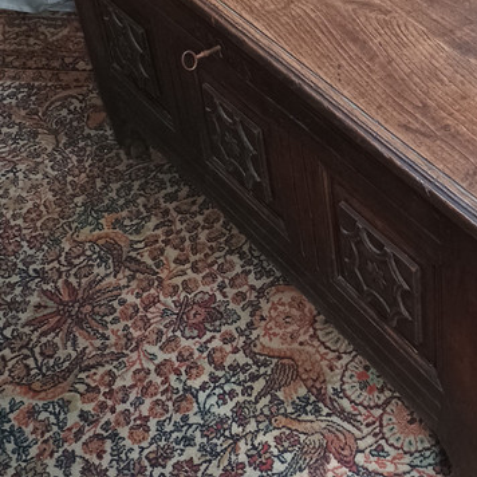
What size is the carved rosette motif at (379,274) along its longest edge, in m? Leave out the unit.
0.200
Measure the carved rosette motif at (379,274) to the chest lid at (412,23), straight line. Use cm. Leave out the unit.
31.4
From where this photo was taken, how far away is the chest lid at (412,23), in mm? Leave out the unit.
1977
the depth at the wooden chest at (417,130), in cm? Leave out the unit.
181.8
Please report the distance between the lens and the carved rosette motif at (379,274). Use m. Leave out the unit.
1.977
